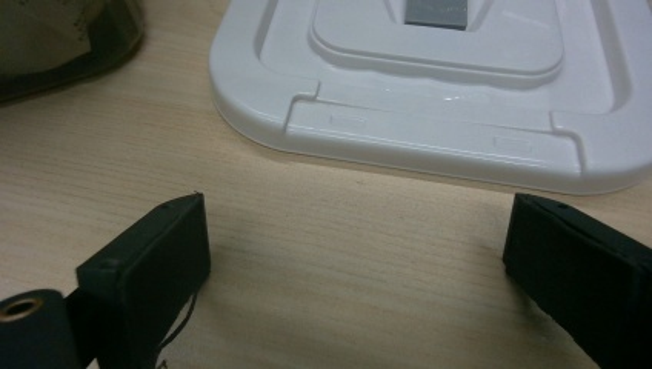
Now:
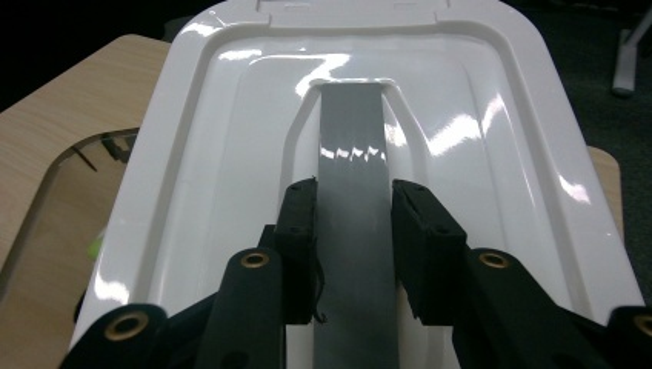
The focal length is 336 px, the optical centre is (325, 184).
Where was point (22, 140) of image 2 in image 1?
out of view
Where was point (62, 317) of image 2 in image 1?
out of view
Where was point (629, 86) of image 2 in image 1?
out of view
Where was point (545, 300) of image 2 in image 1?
on the gripper
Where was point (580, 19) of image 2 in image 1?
out of view
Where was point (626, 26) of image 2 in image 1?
out of view
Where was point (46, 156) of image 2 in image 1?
out of view
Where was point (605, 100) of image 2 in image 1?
out of view
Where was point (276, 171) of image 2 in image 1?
out of view
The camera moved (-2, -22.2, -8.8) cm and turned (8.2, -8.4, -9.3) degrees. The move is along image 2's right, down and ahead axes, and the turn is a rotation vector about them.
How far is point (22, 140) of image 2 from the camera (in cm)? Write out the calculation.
In image 1: out of view, so can't triangulate
Depth by eye ≈ 45.2 cm
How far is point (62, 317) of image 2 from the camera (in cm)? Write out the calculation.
In image 1: out of view, so can't triangulate
Depth by eye ≈ 30.6 cm
